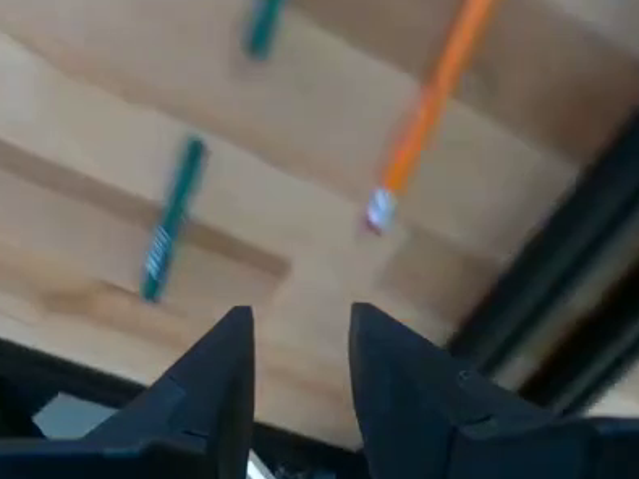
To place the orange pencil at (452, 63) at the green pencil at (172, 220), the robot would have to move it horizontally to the left in the image.
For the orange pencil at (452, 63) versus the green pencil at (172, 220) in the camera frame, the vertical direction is up.
